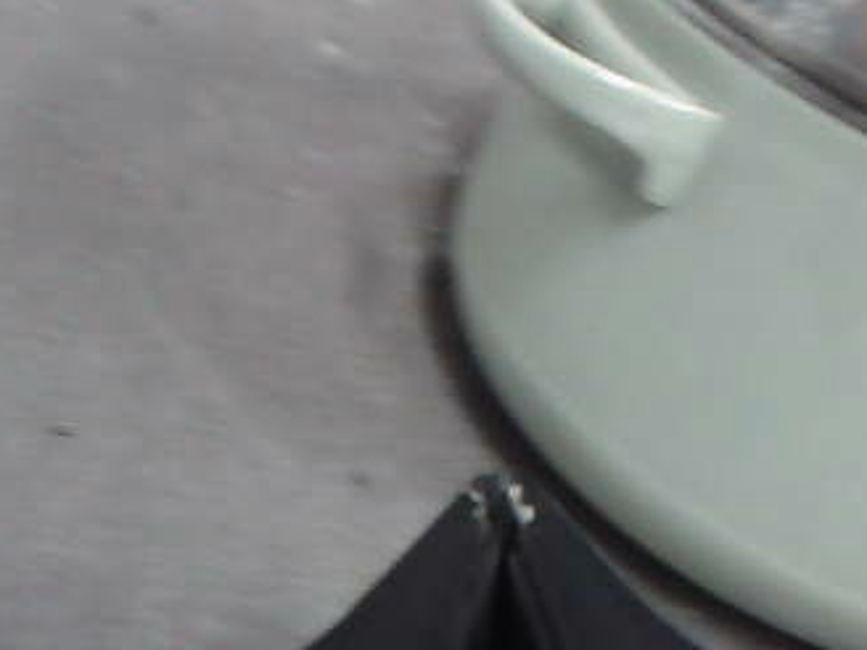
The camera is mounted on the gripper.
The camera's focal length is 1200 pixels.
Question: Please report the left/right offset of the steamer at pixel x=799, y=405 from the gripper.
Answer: Right: 6.4 cm.

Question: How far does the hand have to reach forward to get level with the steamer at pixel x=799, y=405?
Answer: 11.7 cm.

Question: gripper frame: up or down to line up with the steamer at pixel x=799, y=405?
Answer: Down.

